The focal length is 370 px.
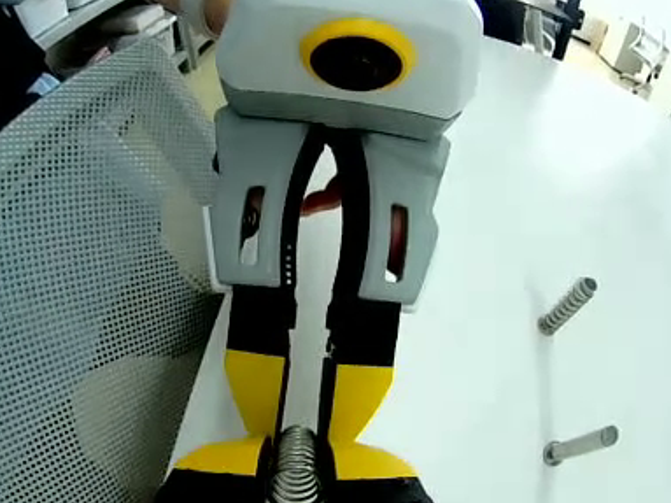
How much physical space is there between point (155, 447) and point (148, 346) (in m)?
0.074

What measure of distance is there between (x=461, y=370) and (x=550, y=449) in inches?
3.35

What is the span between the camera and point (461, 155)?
1.152 feet

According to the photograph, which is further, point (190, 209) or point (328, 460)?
point (190, 209)

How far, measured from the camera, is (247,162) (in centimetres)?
12.2

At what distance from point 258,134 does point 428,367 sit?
17.0 cm

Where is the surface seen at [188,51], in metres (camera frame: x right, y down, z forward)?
(-0.914, -1.317, 2.034)

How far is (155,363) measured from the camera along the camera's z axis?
229 mm

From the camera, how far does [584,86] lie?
0.552m

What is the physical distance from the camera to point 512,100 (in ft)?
1.474

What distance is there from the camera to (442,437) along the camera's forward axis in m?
0.192

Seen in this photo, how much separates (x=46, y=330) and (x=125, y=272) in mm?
68

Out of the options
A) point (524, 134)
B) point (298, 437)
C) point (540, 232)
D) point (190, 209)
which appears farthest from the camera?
point (524, 134)

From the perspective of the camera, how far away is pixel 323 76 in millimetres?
88

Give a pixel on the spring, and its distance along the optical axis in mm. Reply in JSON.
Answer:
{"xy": [296, 467], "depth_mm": 101}

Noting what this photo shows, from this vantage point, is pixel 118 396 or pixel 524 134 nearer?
pixel 118 396

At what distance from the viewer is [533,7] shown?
672 mm

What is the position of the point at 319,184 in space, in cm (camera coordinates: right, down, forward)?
(-1.2, -5.5, 30.6)
